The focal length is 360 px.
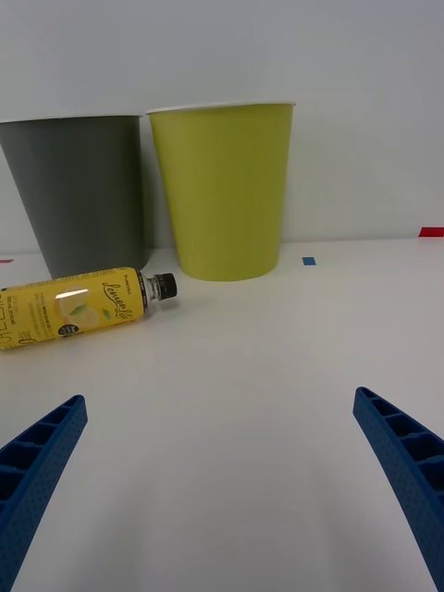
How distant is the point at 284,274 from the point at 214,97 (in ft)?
1.012

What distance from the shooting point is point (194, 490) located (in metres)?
0.229

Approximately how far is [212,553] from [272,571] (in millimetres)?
33

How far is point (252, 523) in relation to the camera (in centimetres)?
20.8

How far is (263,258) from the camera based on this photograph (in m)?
0.539

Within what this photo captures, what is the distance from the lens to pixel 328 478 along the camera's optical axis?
0.761 ft

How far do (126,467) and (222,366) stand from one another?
0.129 metres

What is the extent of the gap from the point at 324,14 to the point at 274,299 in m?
0.428

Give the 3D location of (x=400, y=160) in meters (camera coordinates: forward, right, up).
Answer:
(0.619, 0.310, 0.235)

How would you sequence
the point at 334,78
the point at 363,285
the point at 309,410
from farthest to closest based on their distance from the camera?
the point at 334,78 → the point at 363,285 → the point at 309,410

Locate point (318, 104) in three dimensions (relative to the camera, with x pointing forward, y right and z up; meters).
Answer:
(0.581, 0.158, 0.311)

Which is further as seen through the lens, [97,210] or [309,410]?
[97,210]

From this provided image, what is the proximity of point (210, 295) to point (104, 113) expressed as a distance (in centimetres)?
36.9

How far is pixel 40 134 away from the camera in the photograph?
43.5cm

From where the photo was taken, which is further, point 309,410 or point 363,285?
point 363,285

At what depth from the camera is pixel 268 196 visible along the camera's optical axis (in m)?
0.494

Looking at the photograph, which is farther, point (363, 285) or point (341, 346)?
point (363, 285)

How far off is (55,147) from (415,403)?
0.478 metres

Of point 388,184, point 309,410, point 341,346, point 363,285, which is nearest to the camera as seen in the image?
point 309,410

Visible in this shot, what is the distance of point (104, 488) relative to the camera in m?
0.233

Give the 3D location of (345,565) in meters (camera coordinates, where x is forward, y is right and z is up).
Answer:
(0.186, 0.065, -0.139)

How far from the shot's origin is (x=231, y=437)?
268 mm

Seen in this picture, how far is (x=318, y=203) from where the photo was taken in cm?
66.1
